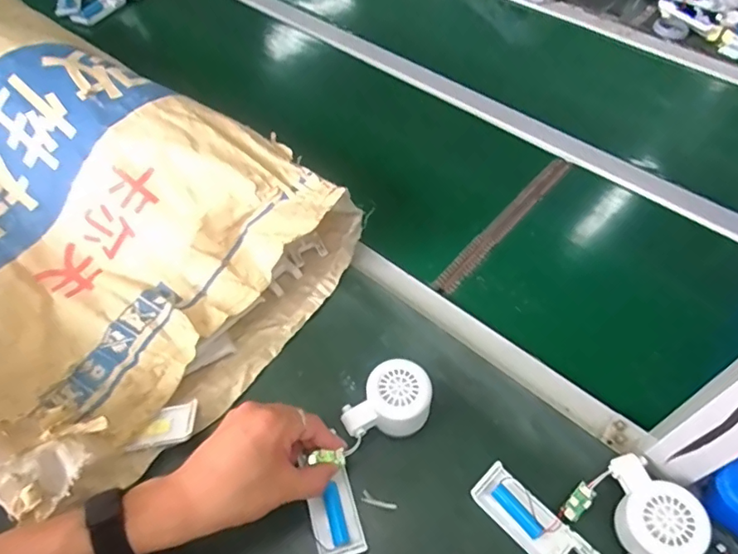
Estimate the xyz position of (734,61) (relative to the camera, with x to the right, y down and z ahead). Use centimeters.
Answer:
(63.5, -37.4, 91.2)

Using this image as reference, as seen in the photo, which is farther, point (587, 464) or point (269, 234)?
point (269, 234)

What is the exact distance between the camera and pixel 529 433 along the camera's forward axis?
1.611 ft

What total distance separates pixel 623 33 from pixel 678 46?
99mm

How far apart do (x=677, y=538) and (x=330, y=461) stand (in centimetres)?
27.2

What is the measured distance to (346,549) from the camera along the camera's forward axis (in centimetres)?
42.5

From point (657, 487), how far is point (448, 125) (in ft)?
4.074

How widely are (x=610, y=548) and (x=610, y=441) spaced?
0.095 meters

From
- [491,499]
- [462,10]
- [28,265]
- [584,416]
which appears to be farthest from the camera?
[462,10]

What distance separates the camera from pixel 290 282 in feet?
1.977

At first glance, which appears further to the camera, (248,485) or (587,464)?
(587,464)

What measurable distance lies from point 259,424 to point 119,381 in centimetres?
18.9

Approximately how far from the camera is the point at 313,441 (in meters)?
0.435

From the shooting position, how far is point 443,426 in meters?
0.495

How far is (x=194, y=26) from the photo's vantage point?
137.6 centimetres

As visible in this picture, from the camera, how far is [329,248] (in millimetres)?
608

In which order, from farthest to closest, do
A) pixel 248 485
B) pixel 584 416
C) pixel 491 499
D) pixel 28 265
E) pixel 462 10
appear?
pixel 462 10 → pixel 28 265 → pixel 584 416 → pixel 491 499 → pixel 248 485

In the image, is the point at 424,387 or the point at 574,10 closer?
the point at 424,387

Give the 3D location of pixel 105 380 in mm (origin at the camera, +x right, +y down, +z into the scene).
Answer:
(-255, 100, 507)

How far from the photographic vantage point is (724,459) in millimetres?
388

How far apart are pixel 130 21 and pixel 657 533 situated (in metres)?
1.293

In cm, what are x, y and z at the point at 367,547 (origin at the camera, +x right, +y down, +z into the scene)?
(-0.1, 22.3, 43.3)

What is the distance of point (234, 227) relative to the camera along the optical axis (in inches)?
21.72
